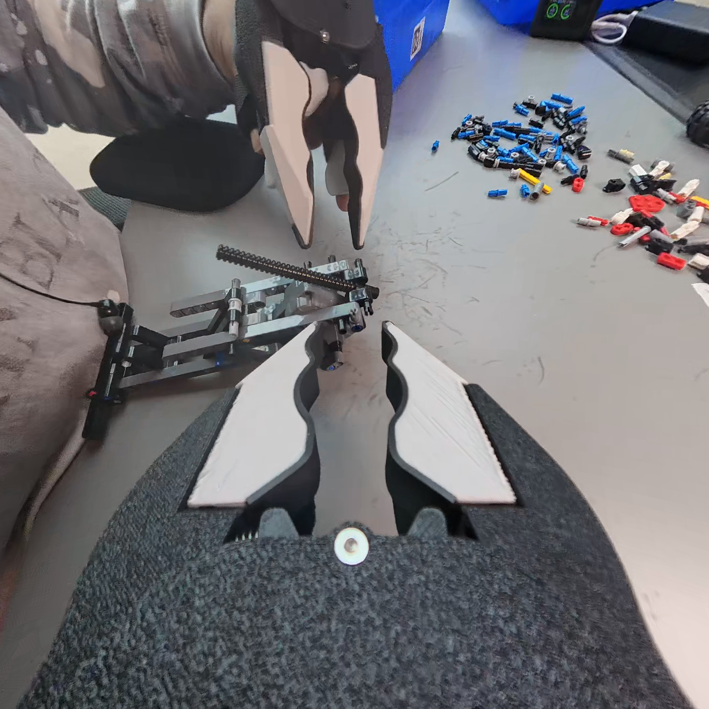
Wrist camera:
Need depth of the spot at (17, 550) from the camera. 164 mm
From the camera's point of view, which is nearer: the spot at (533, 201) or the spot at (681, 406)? The spot at (681, 406)
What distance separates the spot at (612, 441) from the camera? 174 mm
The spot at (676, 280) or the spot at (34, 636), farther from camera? The spot at (676, 280)
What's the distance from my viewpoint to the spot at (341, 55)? 179 mm
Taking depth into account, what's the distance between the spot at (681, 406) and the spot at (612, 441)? 51 mm
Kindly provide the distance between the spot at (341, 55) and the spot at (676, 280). 281 mm
